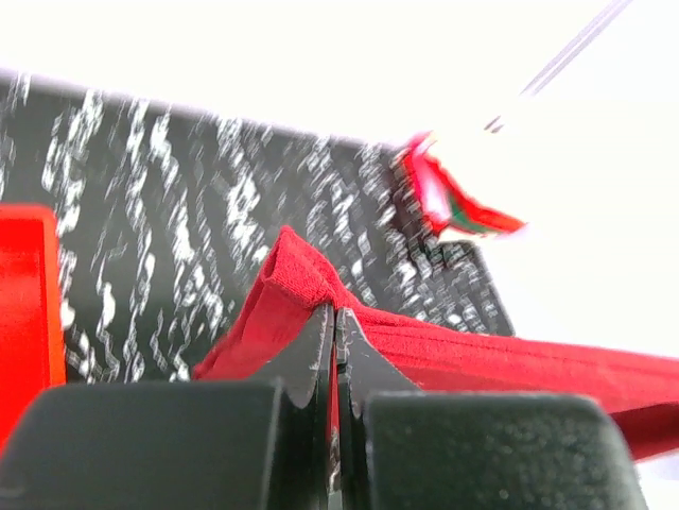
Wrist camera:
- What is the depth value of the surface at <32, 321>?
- 49.6 centimetres
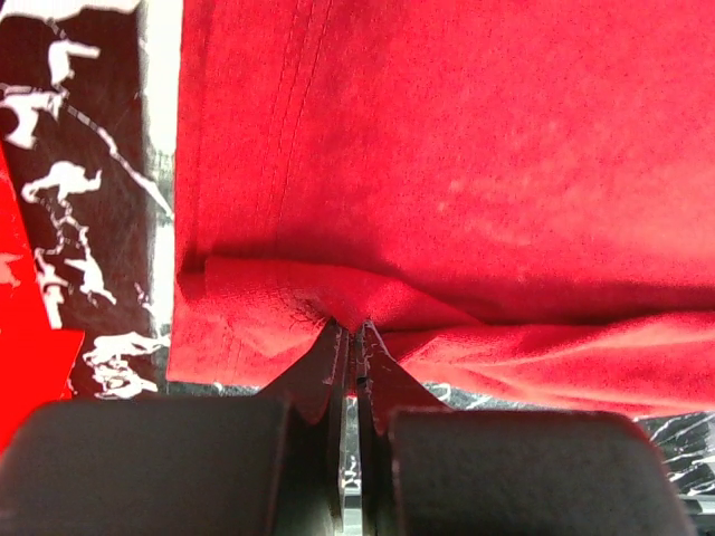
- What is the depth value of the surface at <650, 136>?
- 12.4 centimetres
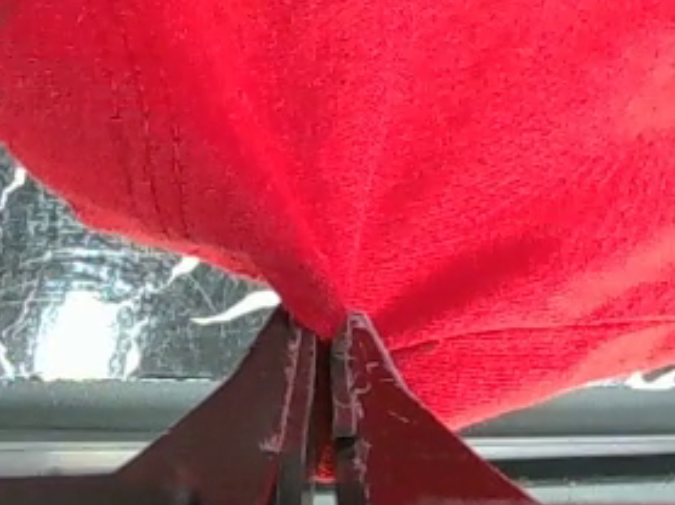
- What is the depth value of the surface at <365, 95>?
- 17.7 centimetres
